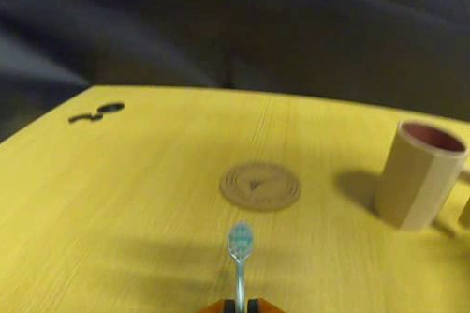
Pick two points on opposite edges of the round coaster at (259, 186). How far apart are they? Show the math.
Real size ≈ 9.0 cm
Opposite edges: (220, 186), (300, 186)
Apparent size = 300 - 220 = 80 px
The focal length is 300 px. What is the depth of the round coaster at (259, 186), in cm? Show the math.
Distance from the camera = focal length * real size / apparent size = 300 * 9.0 / 80 = 33.8 cm
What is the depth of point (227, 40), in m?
0.497
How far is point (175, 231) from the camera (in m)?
0.273
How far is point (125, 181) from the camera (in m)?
0.337
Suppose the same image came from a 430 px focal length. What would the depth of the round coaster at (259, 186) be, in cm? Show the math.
Distance from the camera = focal length * real size / apparent size = 430 * 9.0 / 80 = 48.4 cm
